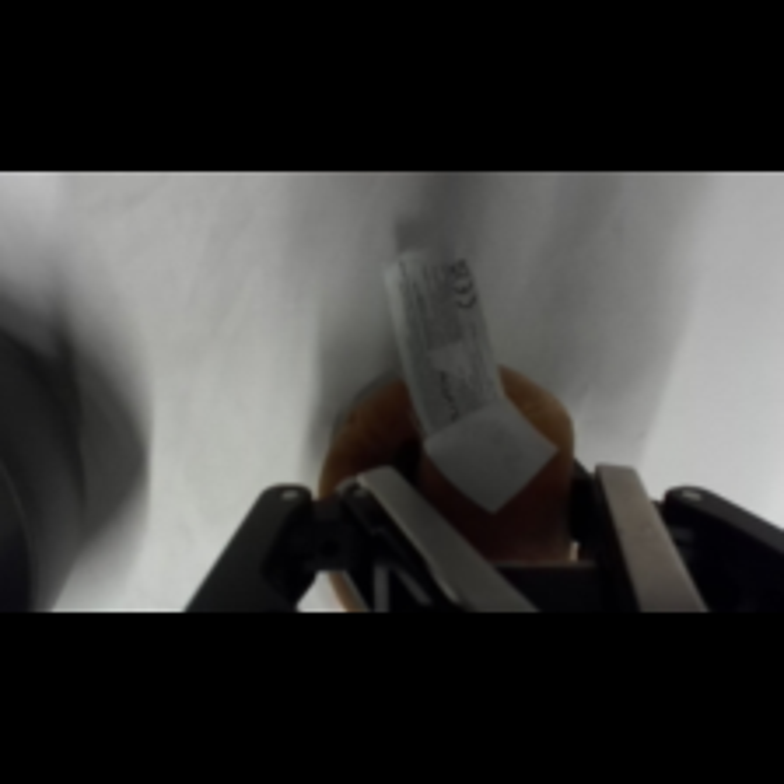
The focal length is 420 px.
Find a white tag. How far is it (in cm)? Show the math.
Location: (474, 435)
Edges: (400, 261), (512, 494)
Apparent span = sqrt((512 - 400)**2 + (494 - 261)**2) = 259 px
True span ~ 7.8 cm
Distance from the camera = focal length * true span / apparent span = 420 * 7.8 / 259 = 12.6 cm
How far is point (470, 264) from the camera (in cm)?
15.6
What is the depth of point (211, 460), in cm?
17.2
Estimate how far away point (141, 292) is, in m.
0.155
